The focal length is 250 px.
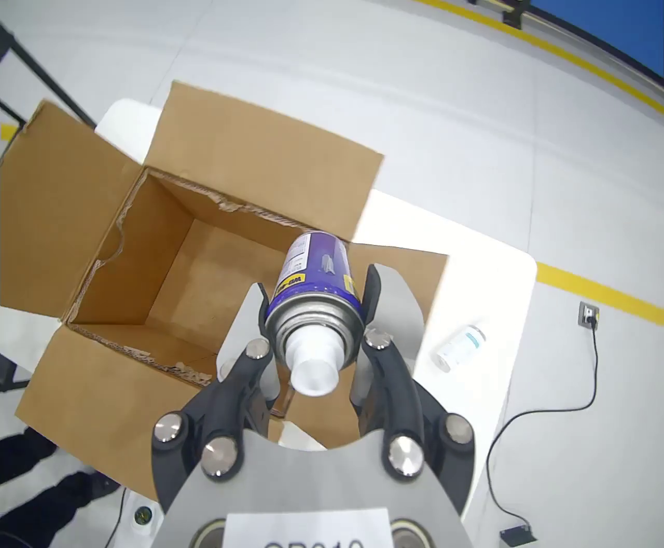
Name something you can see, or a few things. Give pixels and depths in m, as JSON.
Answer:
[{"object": "spray can", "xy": [317, 274], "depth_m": 0.107}]

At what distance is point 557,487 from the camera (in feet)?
3.115

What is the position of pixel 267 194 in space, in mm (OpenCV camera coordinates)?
(-74, -96, 332)

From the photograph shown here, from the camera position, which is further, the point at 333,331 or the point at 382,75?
the point at 382,75

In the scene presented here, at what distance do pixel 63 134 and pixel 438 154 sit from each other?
4.697ft

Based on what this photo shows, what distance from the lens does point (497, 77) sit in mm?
1441

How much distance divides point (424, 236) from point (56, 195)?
0.556m

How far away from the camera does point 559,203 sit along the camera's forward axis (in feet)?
4.172

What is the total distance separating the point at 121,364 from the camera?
287 millimetres

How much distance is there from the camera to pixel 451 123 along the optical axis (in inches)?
52.89

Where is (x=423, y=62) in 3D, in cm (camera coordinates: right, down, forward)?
(60.5, -123.9, 144.2)

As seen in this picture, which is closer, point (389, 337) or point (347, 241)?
point (389, 337)

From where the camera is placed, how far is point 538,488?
94.4 cm

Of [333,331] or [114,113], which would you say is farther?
[114,113]

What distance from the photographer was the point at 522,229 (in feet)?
4.002

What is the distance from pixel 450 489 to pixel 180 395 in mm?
308

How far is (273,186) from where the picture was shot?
1.088 feet

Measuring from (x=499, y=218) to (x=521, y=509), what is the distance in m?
1.269
